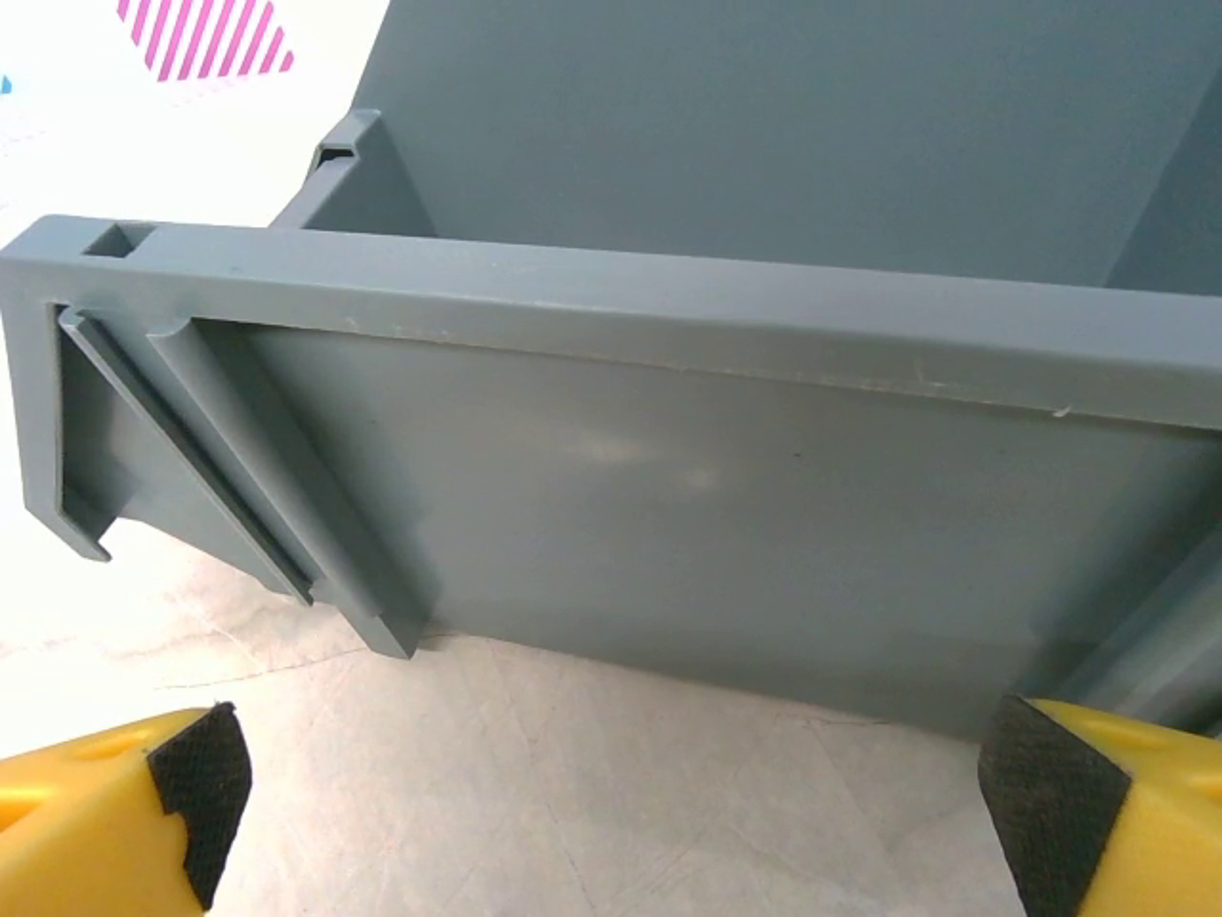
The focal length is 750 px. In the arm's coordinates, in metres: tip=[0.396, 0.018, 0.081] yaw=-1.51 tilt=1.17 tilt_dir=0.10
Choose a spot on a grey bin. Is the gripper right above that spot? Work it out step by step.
Grey bin: pixel (745, 344)
Spot straight below the gripper: (645, 875)
Offset right in the picture: about 0.016 m
Offset up in the picture: about 0.022 m
Picture right, in the arm's axes = (cos(yaw), sin(yaw)) = (cos(-1.51), sin(-1.51)) = (0.061, -0.998)
Picture up, in the arm's axes = (-sin(yaw), cos(yaw)) = (0.998, 0.061)
Move = offset right * picture right + offset up * picture up = 0.016 * (0.061, -0.998) + 0.022 * (0.998, 0.061) = (0.023, -0.015) m
Goal = tip + move = (0.396, 0.018) + (0.023, -0.015) = (0.419, 0.003) m
Distance to move = sqrt(0.023^2 + (-0.015)^2) = 0.027 m
Lined up (within 0.02 m)? 0.027 >= 0.02, so no
